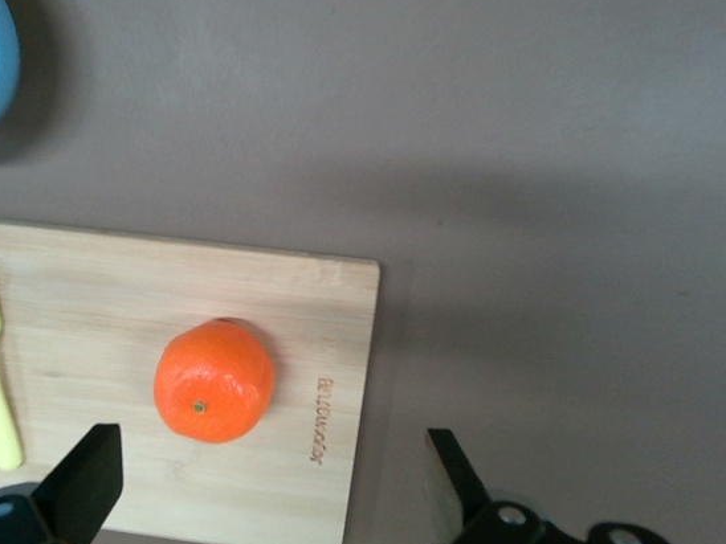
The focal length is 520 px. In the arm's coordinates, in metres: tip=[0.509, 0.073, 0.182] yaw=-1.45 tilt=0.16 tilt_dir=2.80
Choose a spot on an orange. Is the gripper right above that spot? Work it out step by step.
Orange: pixel (212, 383)
Where the gripper would land: (309, 293)
Error right in the picture: about -0.054 m
Error up in the picture: about -0.040 m
Picture right, in the arm's axes = (cos(yaw), sin(yaw)) = (cos(-1.45), sin(-1.45)) = (0.121, -0.993)
Picture up, in the arm's axes = (-sin(yaw), cos(yaw)) = (0.993, 0.121)
Move = error right * picture right + error up * picture up = -0.054 * (0.121, -0.993) + (-0.040) * (0.993, 0.121) = (-0.046, 0.049) m
Target = tip + move = (0.509, 0.073) + (-0.046, 0.049) = (0.463, 0.122) m
Length of the move = sqrt((-0.046)^2 + 0.049^2) = 0.067 m
Lined up (within 0.02 m)? 0.067 >= 0.02, so no
